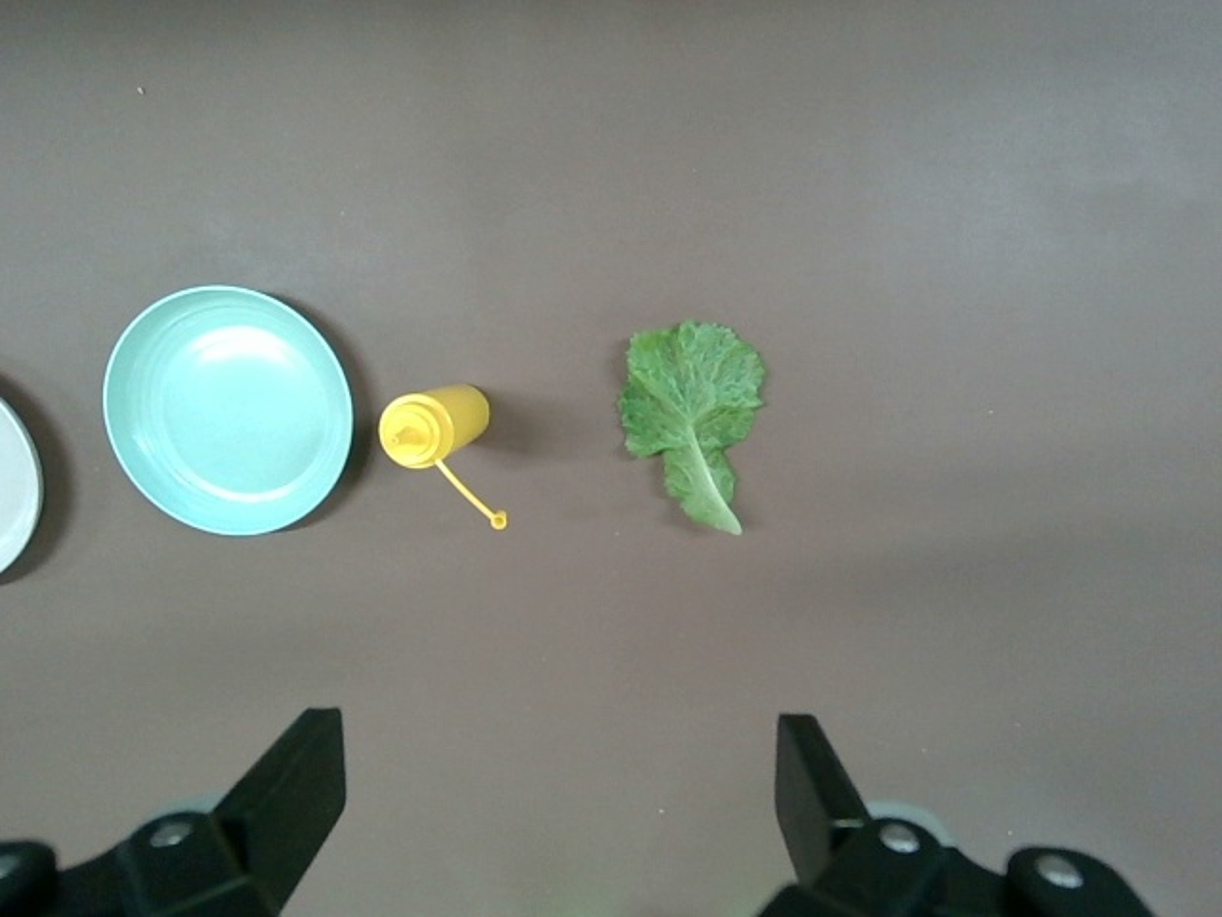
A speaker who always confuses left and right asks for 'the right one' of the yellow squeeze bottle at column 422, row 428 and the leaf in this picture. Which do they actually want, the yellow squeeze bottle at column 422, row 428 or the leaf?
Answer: the yellow squeeze bottle
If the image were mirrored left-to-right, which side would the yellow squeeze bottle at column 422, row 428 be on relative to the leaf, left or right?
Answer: right
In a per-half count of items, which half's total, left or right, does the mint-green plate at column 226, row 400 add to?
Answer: left
